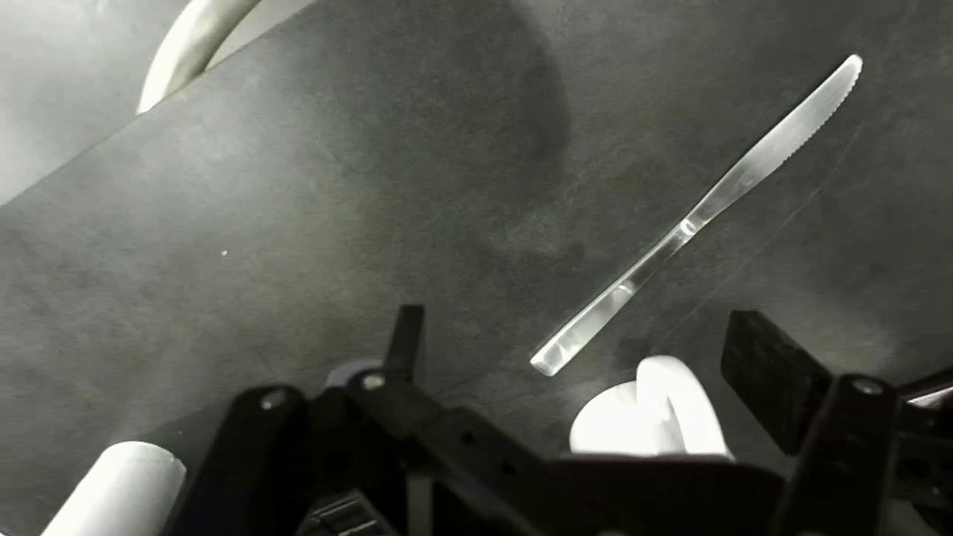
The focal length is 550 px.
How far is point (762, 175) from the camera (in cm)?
27.5
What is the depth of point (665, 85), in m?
0.25
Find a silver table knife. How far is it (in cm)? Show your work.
Pixel: (802, 121)
Edge pixels: (536, 369), (860, 68)
Apparent size = sqrt((860 - 536)^2 + (369 - 68)^2) = 442 px
Physical size: about 22.0 cm
Distance from the camera = focal length * physical size / apparent size = 550 * 22.0 / 442 = 27.4 cm
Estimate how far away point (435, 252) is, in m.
0.29
